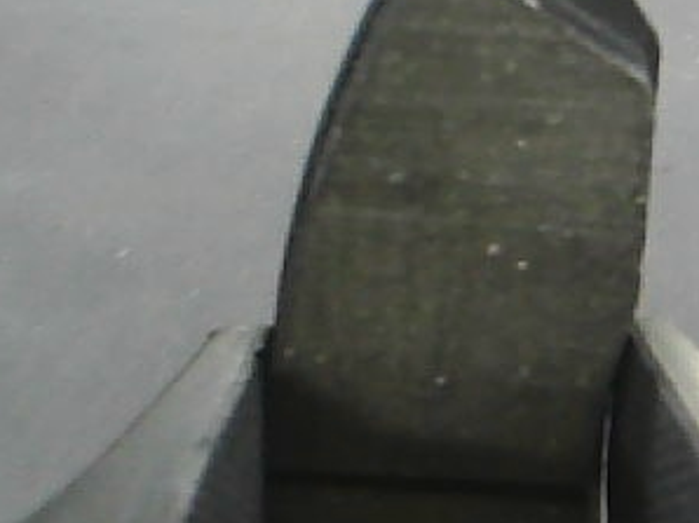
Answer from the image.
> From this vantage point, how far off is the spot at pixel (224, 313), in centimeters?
I'd estimate 48.3 cm.
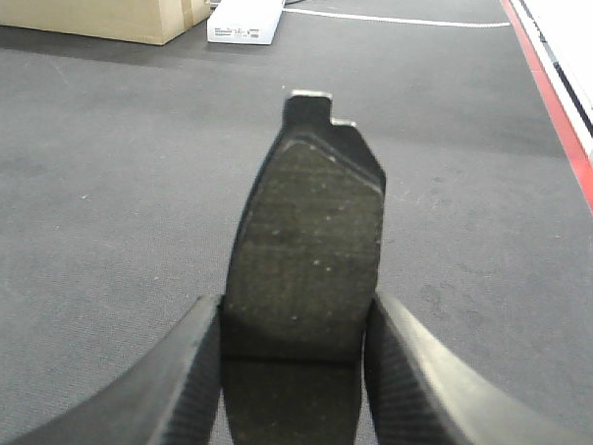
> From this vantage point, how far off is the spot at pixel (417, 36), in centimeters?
I'd estimate 109.1 cm.
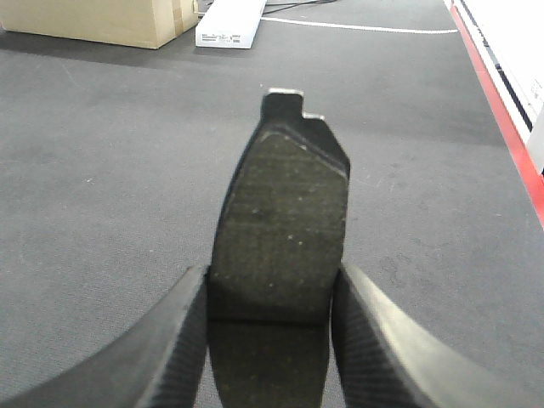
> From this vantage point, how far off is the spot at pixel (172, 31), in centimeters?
I'd estimate 107.7 cm.
